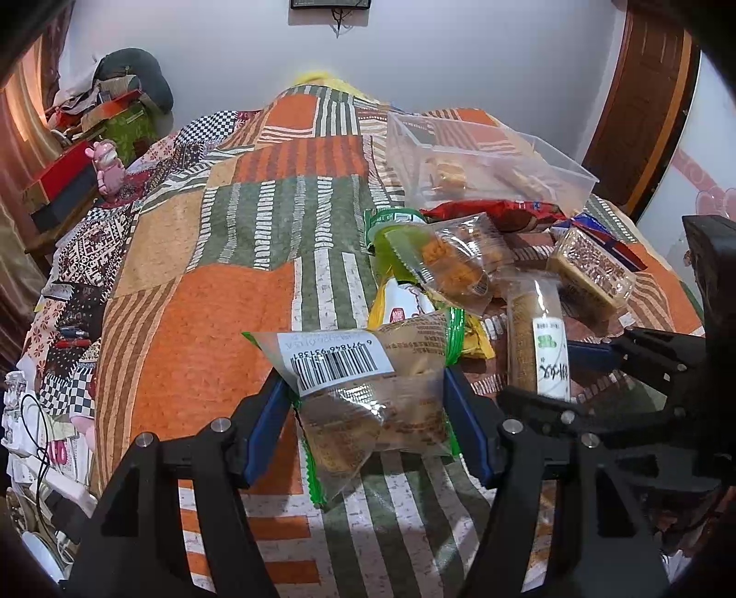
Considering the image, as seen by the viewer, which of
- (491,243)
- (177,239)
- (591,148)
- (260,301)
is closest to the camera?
(491,243)

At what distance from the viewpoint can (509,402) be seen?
0.435ft

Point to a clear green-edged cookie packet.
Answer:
(368, 391)

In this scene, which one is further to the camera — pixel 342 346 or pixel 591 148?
pixel 591 148

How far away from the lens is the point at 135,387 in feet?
0.439

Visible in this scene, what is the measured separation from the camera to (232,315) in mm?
190

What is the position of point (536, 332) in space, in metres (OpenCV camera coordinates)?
(0.098, 0.020, 0.144)

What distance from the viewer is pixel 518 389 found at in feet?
0.428

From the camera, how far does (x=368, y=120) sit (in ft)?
1.853

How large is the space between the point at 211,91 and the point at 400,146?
1.562 m

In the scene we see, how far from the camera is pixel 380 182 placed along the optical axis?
337mm

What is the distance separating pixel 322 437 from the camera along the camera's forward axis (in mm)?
91

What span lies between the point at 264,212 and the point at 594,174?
251.2cm

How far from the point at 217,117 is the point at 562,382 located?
1138 millimetres

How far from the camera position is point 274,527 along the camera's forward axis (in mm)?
94

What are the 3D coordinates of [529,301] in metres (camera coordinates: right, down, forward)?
(0.099, 0.003, 0.155)

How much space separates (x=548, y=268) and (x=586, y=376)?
0.093 meters

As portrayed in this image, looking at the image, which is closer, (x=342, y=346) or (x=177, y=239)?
(x=342, y=346)
